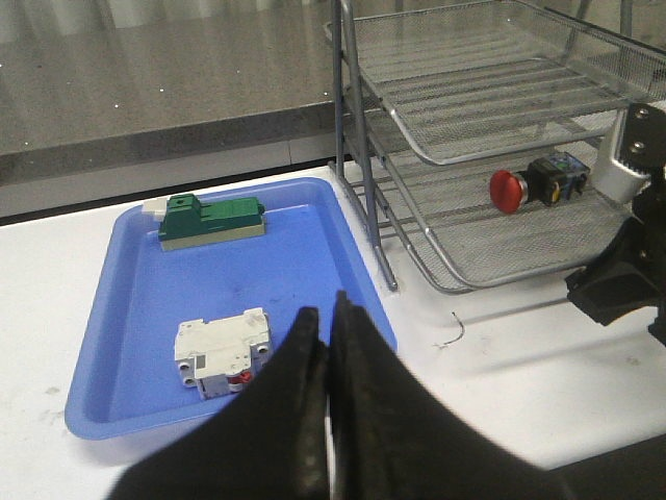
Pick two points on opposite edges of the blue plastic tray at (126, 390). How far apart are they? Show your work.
True span ~ 26.7 cm
Opposite edges: (82, 343), (355, 244)
Apparent span = sqrt((355 - 82)**2 + (343 - 244)**2) = 290 px
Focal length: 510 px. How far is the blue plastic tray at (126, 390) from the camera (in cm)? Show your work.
Depth = focal length * true span / apparent span = 510 * 26.7 / 290 = 47.0 cm
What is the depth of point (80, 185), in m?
0.68
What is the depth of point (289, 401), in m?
0.08
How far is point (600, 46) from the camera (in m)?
0.53
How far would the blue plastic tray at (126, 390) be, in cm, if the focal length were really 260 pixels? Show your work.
Depth = focal length * true span / apparent span = 260 * 26.7 / 290 = 23.9 cm
